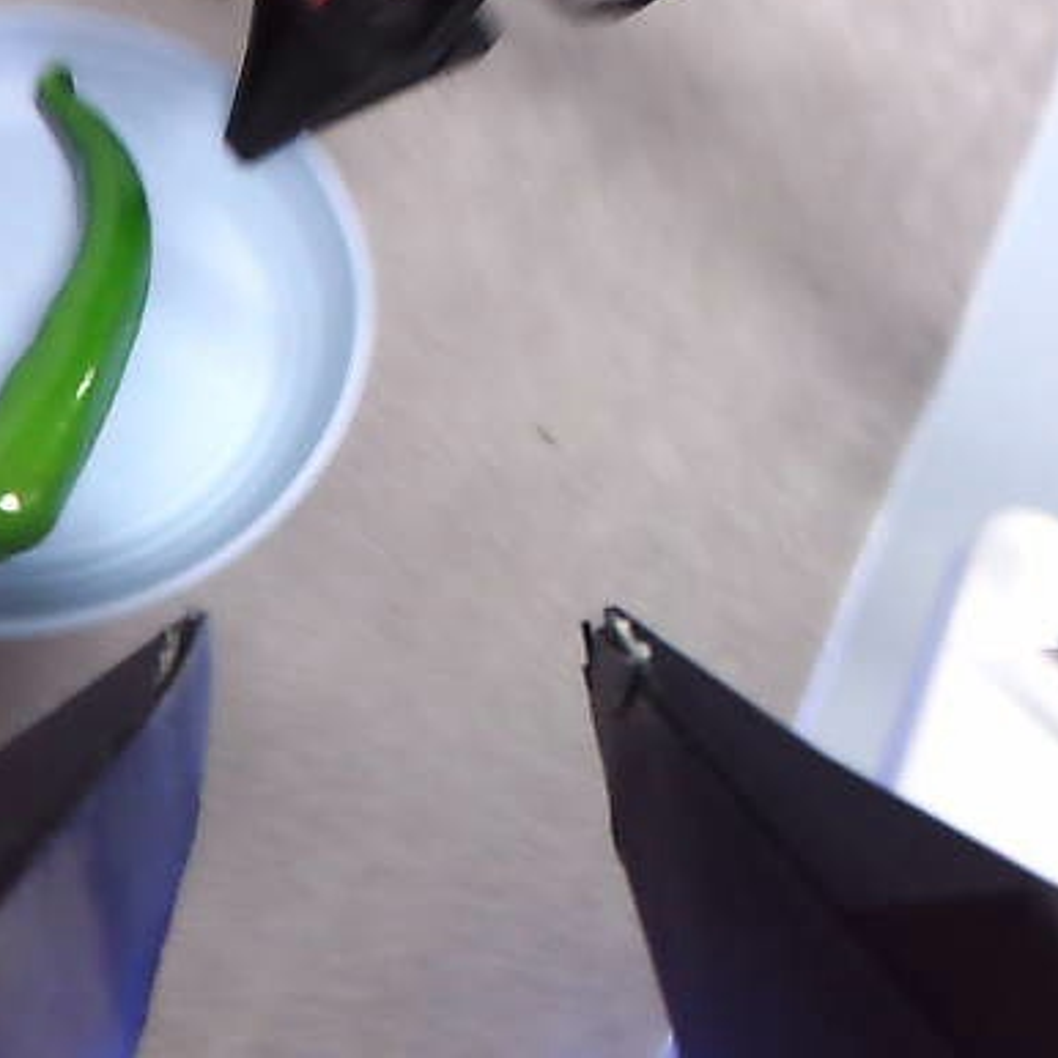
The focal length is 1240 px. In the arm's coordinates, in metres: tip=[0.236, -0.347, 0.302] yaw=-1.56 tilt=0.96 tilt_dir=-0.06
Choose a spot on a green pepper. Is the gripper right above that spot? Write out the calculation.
Green pepper: at (20, 456)
Going straight down, the gripper lands at: (311, 1042)
Offset right in the image ≈ -0.093 m
Offset up in the image ≈ 0.142 m
Image right, in the arm's axes = (cos(yaw), sin(yaw)) = (cos(-1.56), sin(-1.56)) = (0.011, -1.000)
Image up, in the arm's axes = (-sin(yaw), cos(yaw)) = (1.000, 0.011)
Move = offset right · image right + offset up · image up = -0.093 · (0.011, -1.000) + 0.142 · (1.000, 0.011) = (0.141, 0.095) m
Goal = tip + move = (0.236, -0.347) + (0.141, 0.095) = (0.377, -0.252) m
Distance to move = √(0.141² + 0.095²) = 0.170 m
Lined up (within 0.02 m)? 0.170 ≥ 0.02, so no
